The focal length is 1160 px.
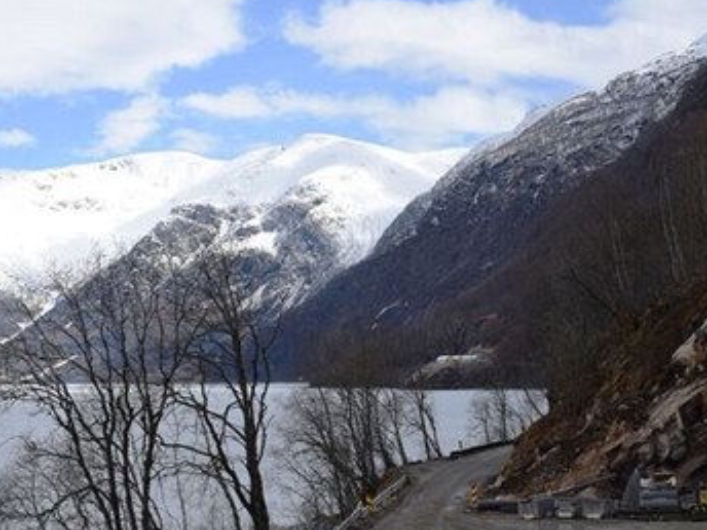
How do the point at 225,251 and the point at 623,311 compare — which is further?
the point at 623,311

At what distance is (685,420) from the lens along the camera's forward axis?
32895 millimetres

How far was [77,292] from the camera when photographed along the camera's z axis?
122 ft

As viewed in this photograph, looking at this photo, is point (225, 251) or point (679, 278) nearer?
point (225, 251)

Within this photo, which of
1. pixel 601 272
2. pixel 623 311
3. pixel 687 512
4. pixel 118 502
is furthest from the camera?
pixel 601 272

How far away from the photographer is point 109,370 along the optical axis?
38.4 metres

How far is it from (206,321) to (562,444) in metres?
12.7

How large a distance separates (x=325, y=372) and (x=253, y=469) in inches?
1370

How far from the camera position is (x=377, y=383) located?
244ft

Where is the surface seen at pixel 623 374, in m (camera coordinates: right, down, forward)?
(9.43, 3.84, 39.99)

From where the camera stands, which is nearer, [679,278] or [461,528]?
[461,528]

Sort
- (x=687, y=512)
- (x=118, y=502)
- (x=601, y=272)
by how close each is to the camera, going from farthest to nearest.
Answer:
1. (x=601, y=272)
2. (x=118, y=502)
3. (x=687, y=512)

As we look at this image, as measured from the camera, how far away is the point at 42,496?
5625 cm

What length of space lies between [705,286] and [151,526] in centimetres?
2043

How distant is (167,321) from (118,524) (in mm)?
7833

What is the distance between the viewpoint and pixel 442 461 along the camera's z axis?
238 feet

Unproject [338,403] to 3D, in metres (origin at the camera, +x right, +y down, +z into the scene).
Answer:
(-0.96, 8.89, 74.65)

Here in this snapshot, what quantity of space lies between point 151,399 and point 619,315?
27.2 m

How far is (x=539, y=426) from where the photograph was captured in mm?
46415

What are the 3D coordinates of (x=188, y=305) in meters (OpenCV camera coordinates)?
(-5.57, 1.35, 39.55)

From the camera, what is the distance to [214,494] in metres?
72.9

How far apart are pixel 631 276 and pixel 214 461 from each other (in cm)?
3994

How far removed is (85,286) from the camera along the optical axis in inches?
1542
